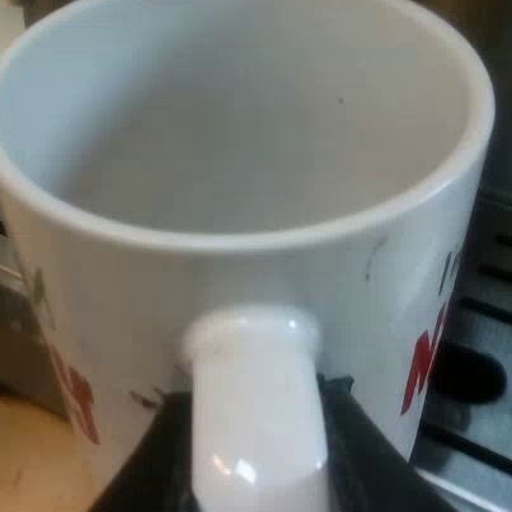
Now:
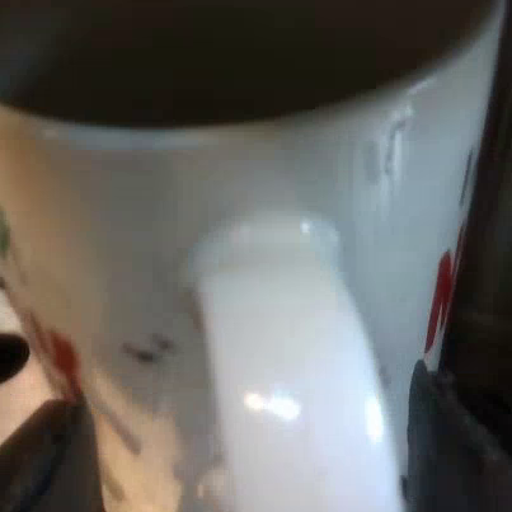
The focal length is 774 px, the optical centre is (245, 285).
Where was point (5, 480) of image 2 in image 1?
on the gripper
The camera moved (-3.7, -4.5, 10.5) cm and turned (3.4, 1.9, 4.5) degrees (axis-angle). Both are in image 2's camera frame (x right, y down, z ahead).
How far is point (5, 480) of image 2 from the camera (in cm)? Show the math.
In image 1: it moves with the camera, so can't triangulate
Depth by eye ~ 9.4 cm
